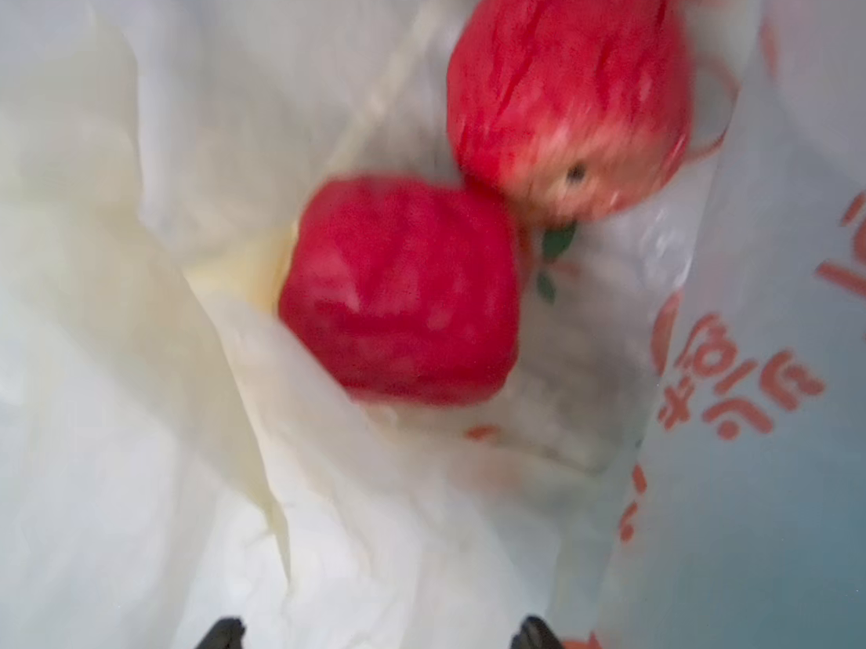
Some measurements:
Planning a pinch grasp on the bright red round apple: how wide is it?
A: 6.3 cm
B: 4.1 cm
A

